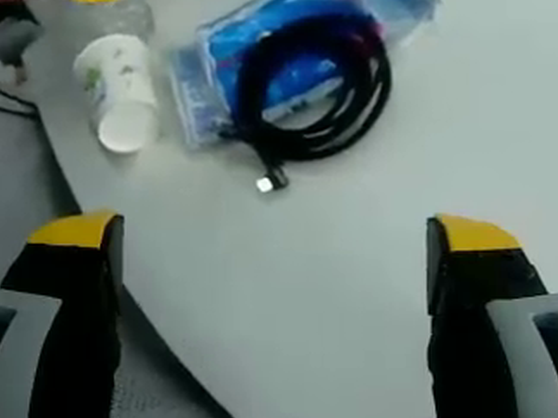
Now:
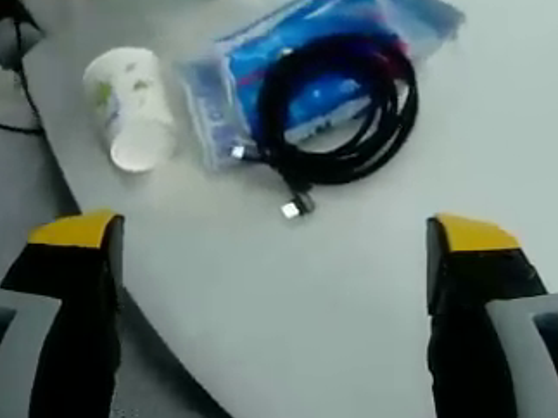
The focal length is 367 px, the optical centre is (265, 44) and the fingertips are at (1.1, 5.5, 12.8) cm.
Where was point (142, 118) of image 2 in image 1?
[128, 100]
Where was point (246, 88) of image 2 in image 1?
[226, 71]
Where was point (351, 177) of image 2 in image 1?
[325, 152]
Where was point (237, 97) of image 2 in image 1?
[217, 79]
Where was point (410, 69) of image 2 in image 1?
[384, 49]
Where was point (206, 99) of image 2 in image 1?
[189, 82]
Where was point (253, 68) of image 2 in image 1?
[232, 51]
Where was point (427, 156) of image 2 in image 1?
[402, 132]
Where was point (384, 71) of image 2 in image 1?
[359, 51]
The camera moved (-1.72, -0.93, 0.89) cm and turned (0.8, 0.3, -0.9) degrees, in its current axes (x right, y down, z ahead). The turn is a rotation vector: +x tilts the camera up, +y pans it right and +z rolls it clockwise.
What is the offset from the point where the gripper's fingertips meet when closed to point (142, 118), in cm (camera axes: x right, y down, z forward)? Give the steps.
In image 1: (128, 100)
Lens distortion: too large to triangulate
Depth ≈ 23.7 cm
Right of the camera ≈ -8.4 cm
Down from the camera ≈ 5.1 cm
Offset = (right, down, depth) − fingertips = (-8.4, 5.1, 23.7) − (1.1, 5.5, 12.8) = (-9.5, -0.4, 10.9) cm
Between the fingers? no
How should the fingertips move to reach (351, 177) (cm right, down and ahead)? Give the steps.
In image 1: (325, 152)
Lens distortion: too large to triangulate
Depth ≈ 20.0 cm
Right of the camera ≈ 5.0 cm
Down from the camera ≈ 7.8 cm
Offset = (right, down, depth) − fingertips = (5.0, 7.8, 20.0) − (1.1, 5.5, 12.8) = (3.9, 2.3, 7.2) cm
Between the fingers? no
